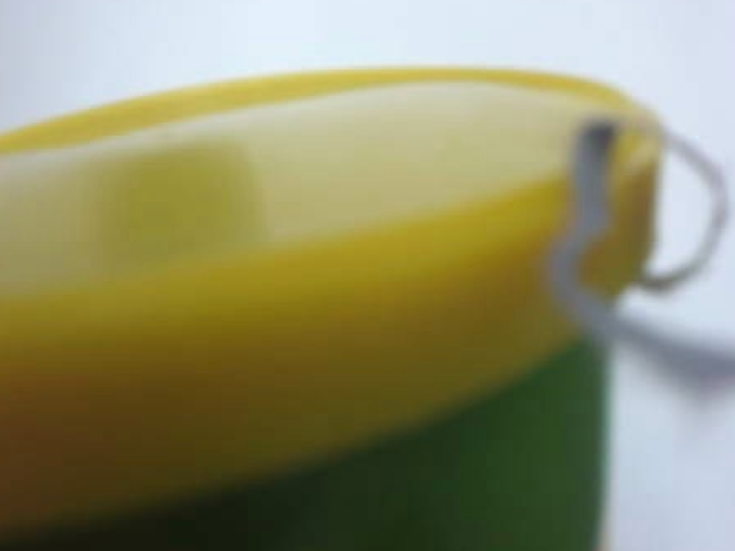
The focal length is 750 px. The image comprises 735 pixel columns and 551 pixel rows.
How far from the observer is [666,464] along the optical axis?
0.775 feet

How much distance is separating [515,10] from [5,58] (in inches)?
7.09

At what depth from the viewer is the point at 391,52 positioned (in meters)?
0.263

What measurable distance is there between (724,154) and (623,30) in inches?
2.14

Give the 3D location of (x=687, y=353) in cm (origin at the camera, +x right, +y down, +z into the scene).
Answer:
(10.3, 2.5, 24.0)

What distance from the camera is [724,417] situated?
236 mm

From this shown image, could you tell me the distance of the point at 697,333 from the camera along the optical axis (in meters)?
0.240

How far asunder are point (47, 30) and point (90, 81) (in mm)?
25

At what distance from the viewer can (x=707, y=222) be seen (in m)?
0.245

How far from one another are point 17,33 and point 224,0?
2.91 inches

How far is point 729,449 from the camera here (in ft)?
0.769

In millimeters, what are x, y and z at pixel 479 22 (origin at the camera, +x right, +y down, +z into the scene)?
(39, -88, 261)

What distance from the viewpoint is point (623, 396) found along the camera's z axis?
0.241 meters

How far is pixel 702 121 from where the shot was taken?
249 millimetres

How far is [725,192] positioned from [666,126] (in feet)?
0.096

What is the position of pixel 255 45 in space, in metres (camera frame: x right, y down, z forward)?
(-0.040, -0.082, 0.268)

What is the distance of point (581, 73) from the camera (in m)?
0.255
